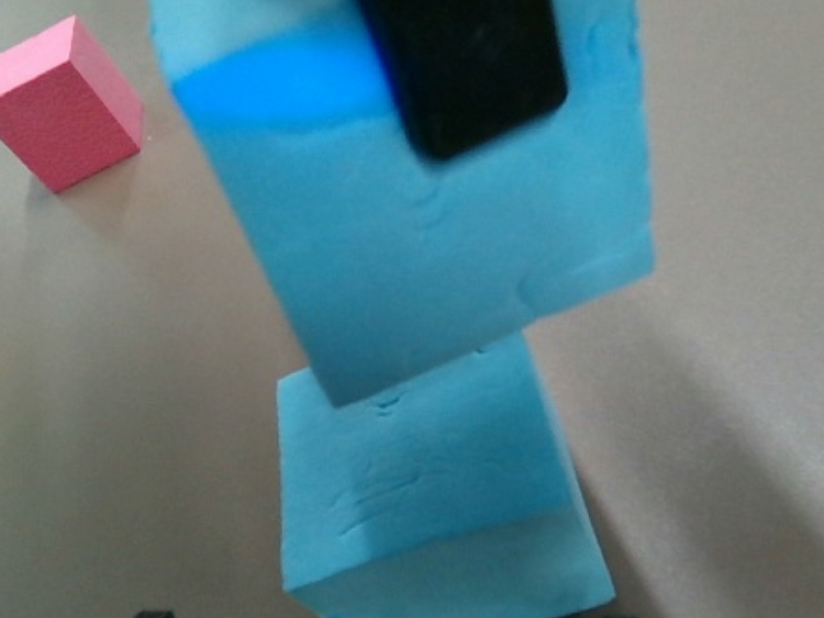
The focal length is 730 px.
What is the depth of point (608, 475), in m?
0.21
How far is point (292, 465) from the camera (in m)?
0.17
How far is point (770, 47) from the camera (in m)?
0.29
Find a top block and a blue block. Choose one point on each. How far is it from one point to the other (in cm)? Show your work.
Top block: at (55, 96), depth ≈ 38.8 cm
Blue block: at (436, 533), depth ≈ 14.9 cm
Difference across the image ≈ 27.6 cm
Depth difference = 38.8 - 14.9 = 23.9 cm
Distance = sqrt(difference across the image^2 + depth difference^2) = sqrt(27.6^2 + 23.9^2) = 36.5 cm
